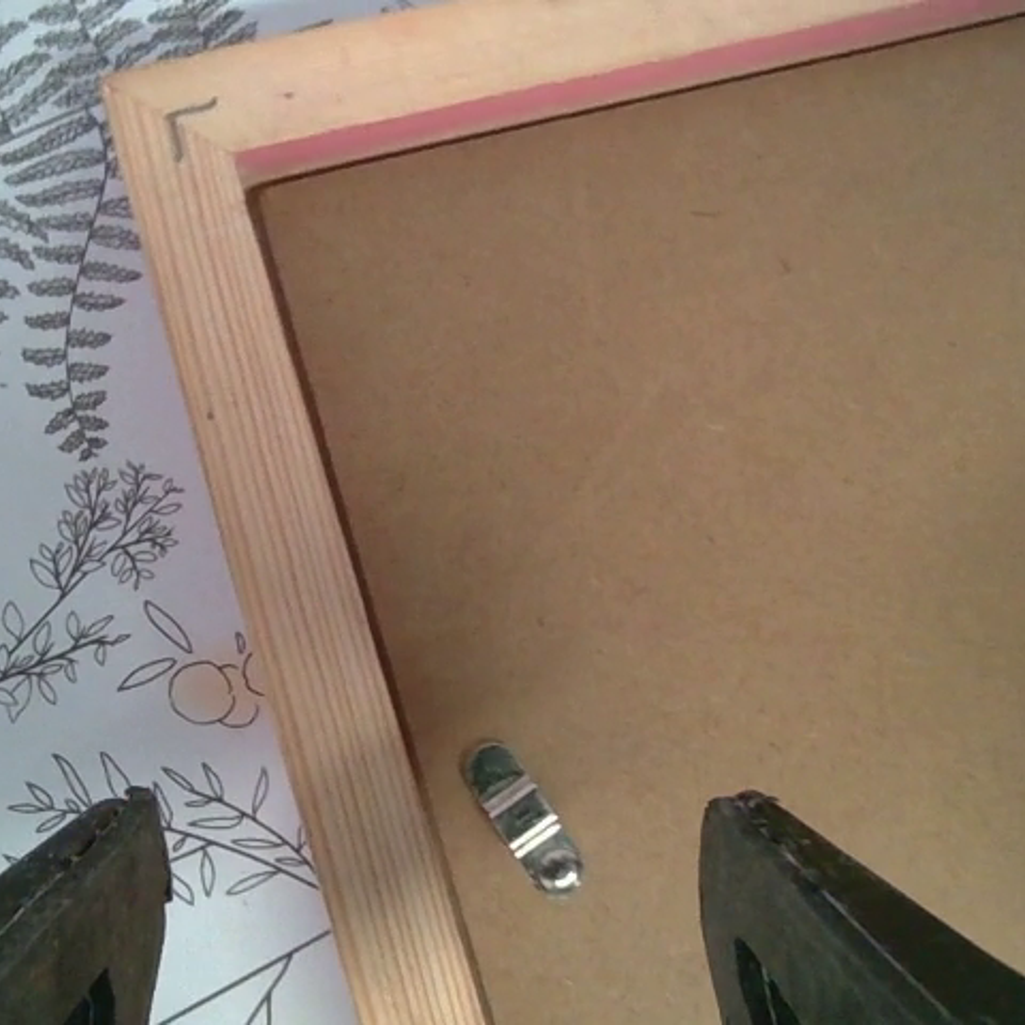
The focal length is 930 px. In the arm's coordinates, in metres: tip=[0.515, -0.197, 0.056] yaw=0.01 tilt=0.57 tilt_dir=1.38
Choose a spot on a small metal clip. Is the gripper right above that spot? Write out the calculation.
Small metal clip: pixel (519, 812)
Where the gripper would land: (409, 803)
Error right in the image ≈ 0.016 m
Error up in the image ≈ -0.003 m
Image right, in the arm's axes = (cos(yaw), sin(yaw)) = (cos(0.01), sin(0.01)) = (1.000, 0.010)
Image up, in the arm's axes = (-sin(yaw), cos(yaw)) = (-0.010, 1.000)
Move = error right × image right + error up × image up = 0.016 × (1.000, 0.010) + (-0.003) × (-0.010, 1.000) = (0.016, -0.003) m
Goal = tip + move = (0.515, -0.197) + (0.016, -0.003) = (0.531, -0.200) m
Distance to move = √(0.016² + (-0.003)²) = 0.016 m
Lined up (within 0.02 m)? 0.016 < 0.02, so yes
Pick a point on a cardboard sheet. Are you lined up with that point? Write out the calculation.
Cardboard sheet: pixel (808, 353)
Where the gripper would land: (409, 803)
Error right in the image ≈ 0.064 m
Error up in the image ≈ 0.063 m
Image right, in the arm's axes = (cos(yaw), sin(yaw)) = (cos(0.01), sin(0.01)) = (1.000, 0.010)
Image up, in the arm's axes = (-sin(yaw), cos(yaw)) = (-0.010, 1.000)
Move = error right × image right + error up × image up = 0.064 × (1.000, 0.010) + 0.063 × (-0.010, 1.000) = (0.063, 0.064) m
Goal = tip + move = (0.515, -0.197) + (0.063, 0.064) = (0.578, -0.133) m
Distance to move = √(0.063² + 0.064²) = 0.090 m
Lined up (within 0.02 m)? 0.090 ≥ 0.02, so no
